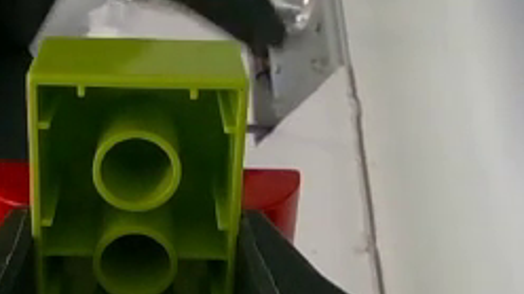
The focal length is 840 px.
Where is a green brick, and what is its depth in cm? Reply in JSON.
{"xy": [136, 121], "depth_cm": 12.2}
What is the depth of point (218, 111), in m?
0.126
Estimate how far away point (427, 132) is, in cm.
46.1
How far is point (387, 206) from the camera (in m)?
0.485
